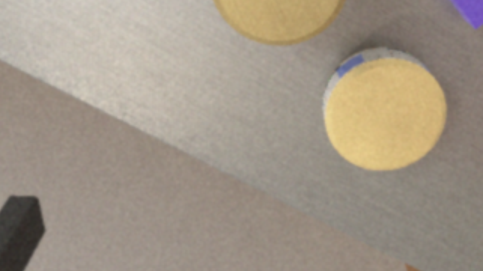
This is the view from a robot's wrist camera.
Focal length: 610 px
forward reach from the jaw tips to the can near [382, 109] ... 28.7 centimetres
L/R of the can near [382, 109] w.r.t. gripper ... Right
